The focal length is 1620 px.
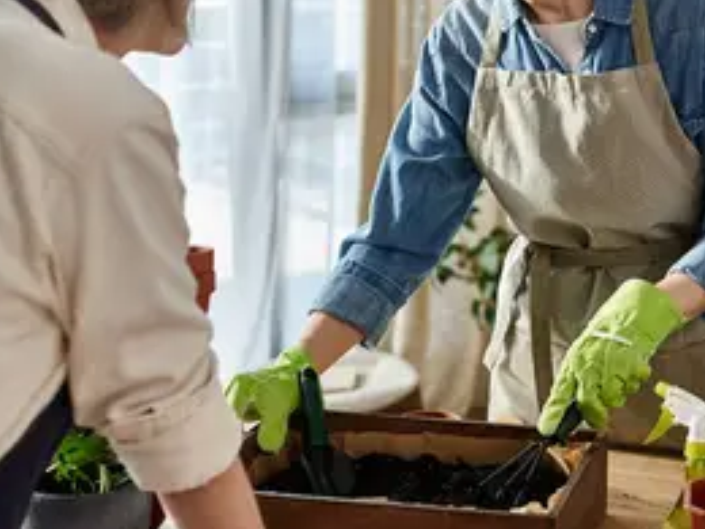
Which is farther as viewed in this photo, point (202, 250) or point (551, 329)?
point (551, 329)

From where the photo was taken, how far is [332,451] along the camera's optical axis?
1.83 metres

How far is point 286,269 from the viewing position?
4.45 m

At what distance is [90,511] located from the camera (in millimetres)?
1625

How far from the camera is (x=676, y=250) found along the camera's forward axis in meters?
2.35

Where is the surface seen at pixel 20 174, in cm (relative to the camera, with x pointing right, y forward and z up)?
(-23, 115, 6)

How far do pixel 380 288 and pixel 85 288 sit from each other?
105 cm

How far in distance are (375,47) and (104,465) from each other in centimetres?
286

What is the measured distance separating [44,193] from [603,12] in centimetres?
129

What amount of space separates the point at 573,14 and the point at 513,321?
0.50 meters

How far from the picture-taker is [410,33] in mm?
4510

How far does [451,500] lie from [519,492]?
82mm

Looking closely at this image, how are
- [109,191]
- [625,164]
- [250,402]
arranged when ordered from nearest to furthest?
[109,191], [250,402], [625,164]

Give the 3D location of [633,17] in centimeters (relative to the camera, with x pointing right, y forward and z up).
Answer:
(40, 228, 35)

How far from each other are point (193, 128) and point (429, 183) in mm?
1837

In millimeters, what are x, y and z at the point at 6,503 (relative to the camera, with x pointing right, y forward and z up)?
(-257, 1242, -178)

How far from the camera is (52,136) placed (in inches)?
45.4

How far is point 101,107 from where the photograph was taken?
3.84 feet

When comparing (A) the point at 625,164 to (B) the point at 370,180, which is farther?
(B) the point at 370,180

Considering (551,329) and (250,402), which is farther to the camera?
(551,329)

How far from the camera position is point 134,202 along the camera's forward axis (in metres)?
1.19

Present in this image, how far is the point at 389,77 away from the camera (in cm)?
445

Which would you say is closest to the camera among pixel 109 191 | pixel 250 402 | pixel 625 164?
pixel 109 191
